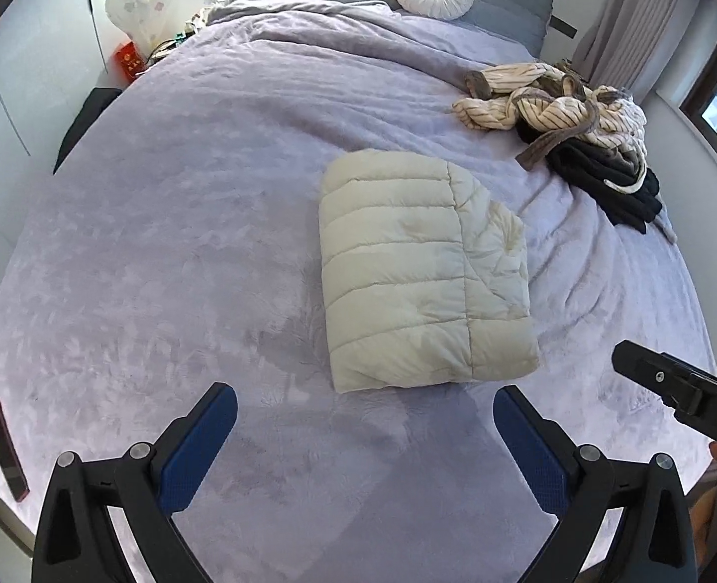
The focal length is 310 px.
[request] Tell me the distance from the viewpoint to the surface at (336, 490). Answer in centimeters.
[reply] Approximately 26.3 cm.
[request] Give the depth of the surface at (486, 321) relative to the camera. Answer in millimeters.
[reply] Approximately 274 mm.
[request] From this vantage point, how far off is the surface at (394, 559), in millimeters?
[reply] Approximately 225 mm.
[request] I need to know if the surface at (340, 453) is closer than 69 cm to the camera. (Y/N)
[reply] Y.
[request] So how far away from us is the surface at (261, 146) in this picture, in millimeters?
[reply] Approximately 495 mm.
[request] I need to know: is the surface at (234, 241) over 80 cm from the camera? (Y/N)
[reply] N.
